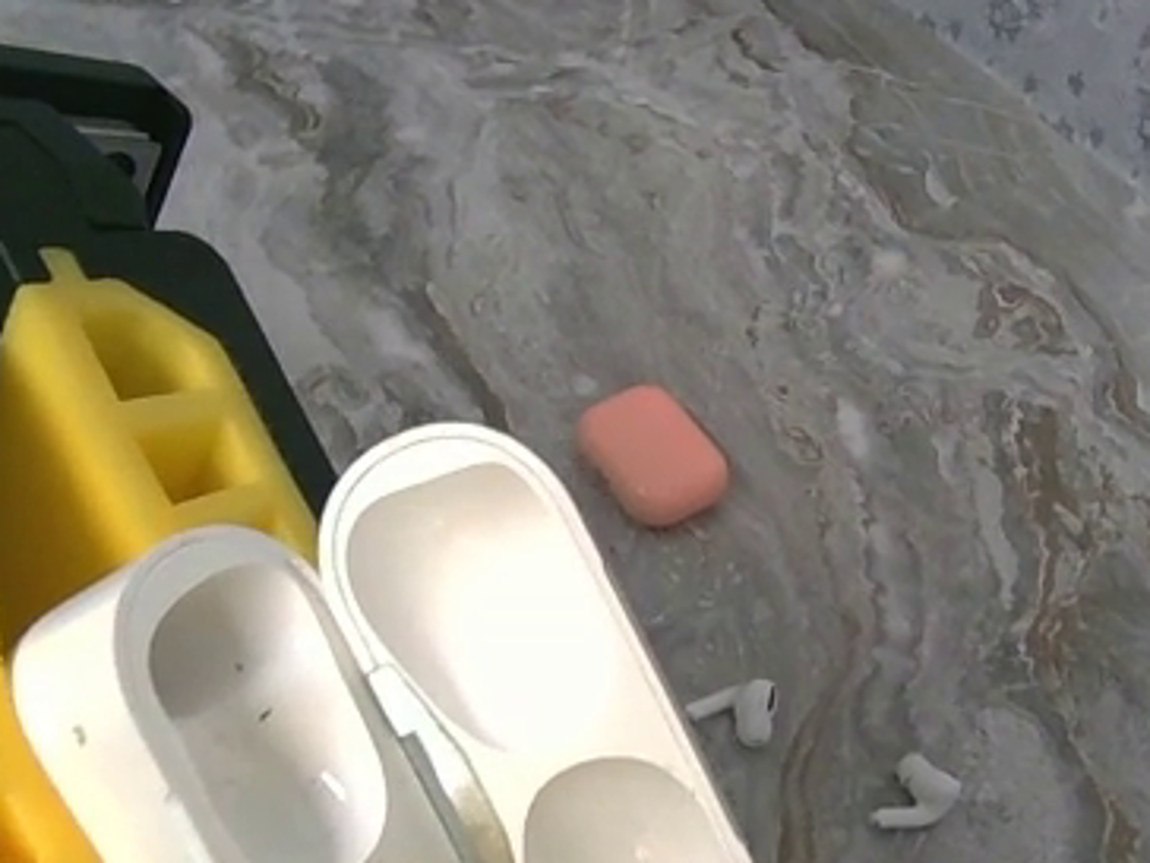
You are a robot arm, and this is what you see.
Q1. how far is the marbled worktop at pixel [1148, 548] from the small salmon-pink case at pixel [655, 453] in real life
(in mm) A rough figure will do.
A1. 210

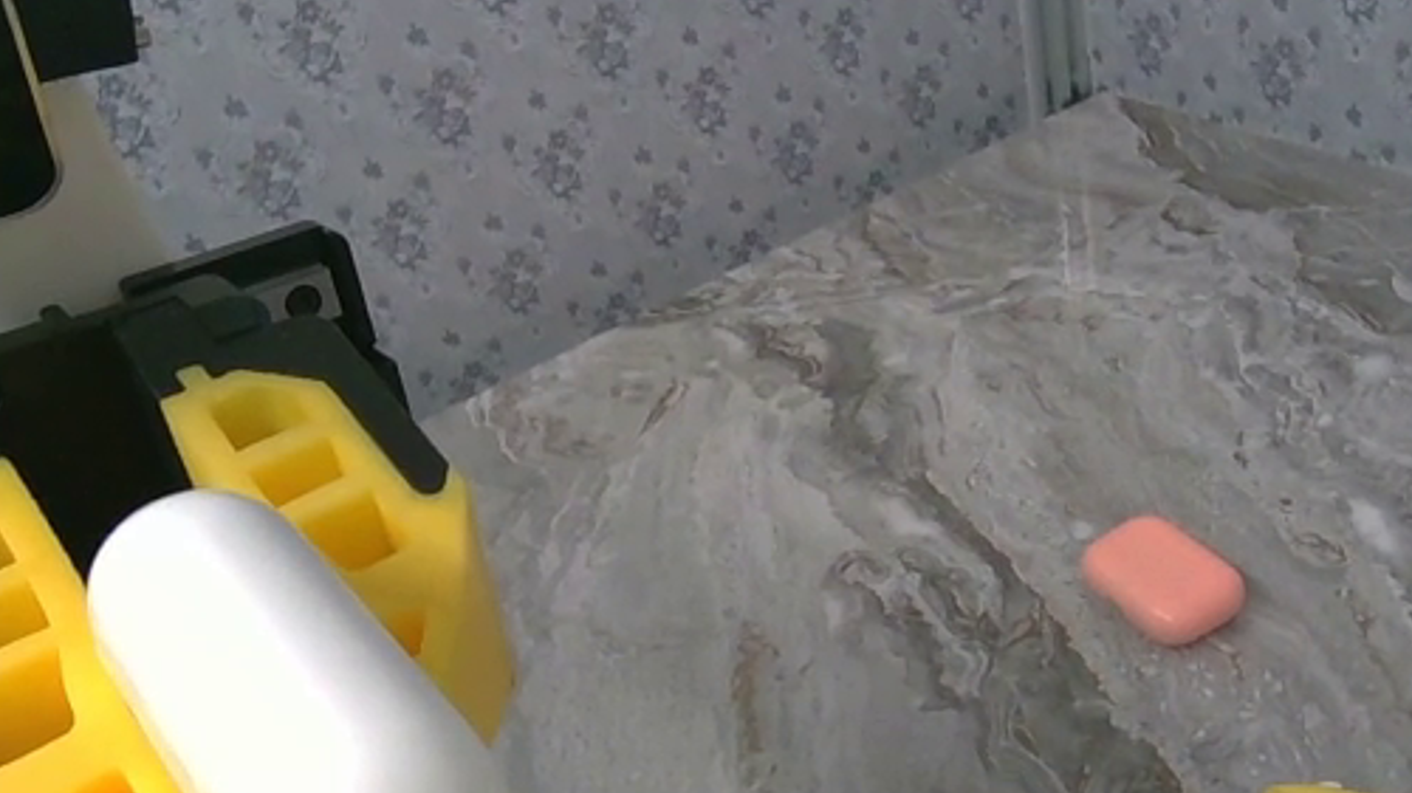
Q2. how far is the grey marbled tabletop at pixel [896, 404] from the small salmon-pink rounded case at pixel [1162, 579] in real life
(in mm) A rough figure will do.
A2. 200

